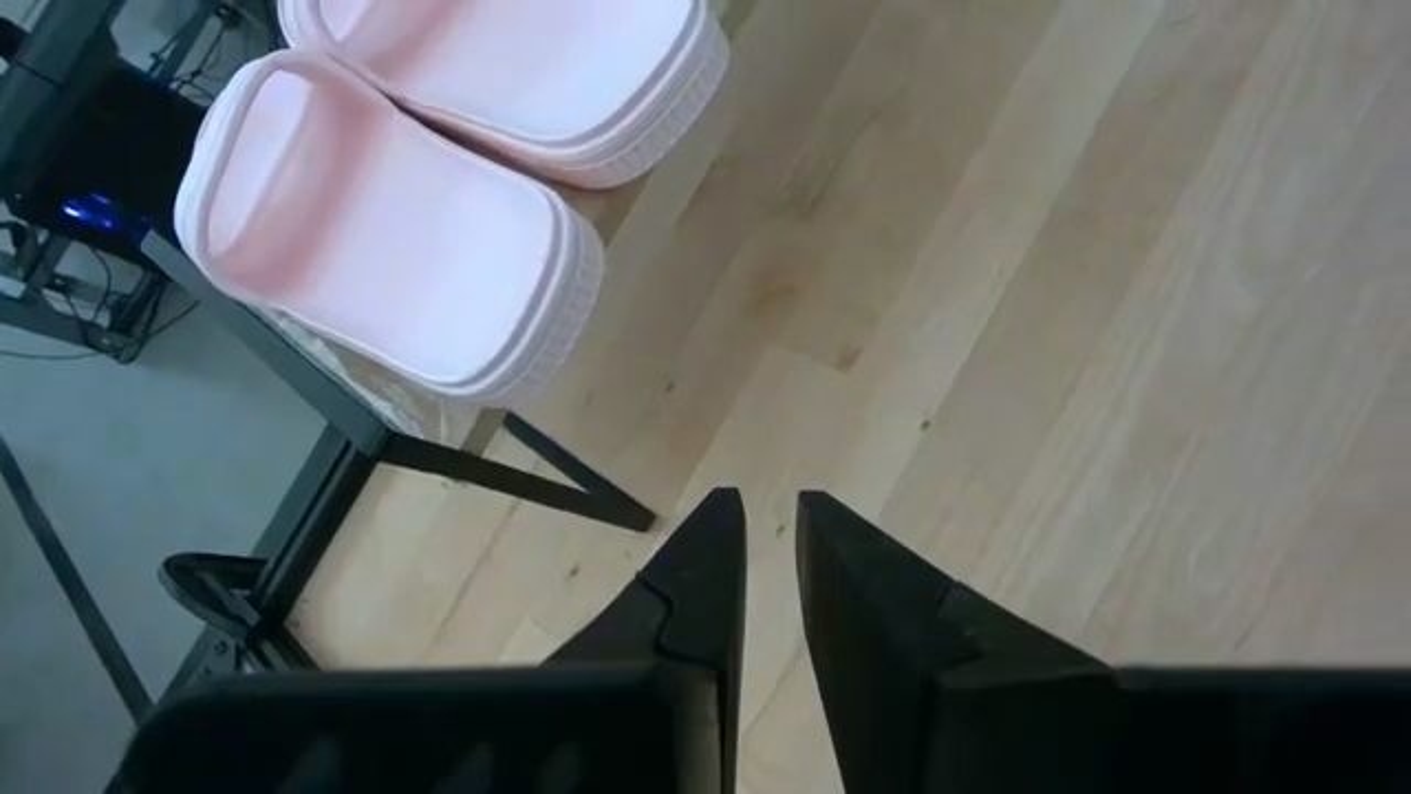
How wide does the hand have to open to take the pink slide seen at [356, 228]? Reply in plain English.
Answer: Just about 3 in.
